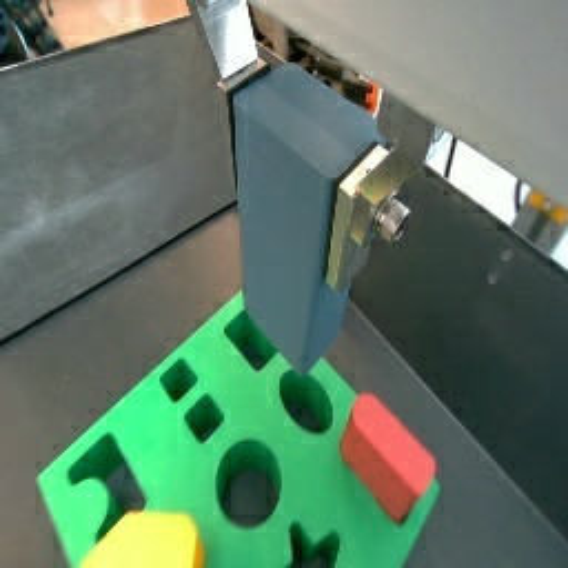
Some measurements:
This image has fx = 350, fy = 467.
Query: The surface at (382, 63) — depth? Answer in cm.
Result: It's roughly 7.5 centimetres from the lens.
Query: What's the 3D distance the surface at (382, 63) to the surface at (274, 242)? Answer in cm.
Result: ~7.8 centimetres
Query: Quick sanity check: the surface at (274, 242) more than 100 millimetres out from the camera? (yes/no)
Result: yes
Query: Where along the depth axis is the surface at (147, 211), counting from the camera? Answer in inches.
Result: Its depth is about 18.0 inches.
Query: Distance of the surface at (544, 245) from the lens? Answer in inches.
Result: About 12.0 inches from the camera.
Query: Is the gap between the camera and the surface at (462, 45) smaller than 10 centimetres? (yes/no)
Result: yes
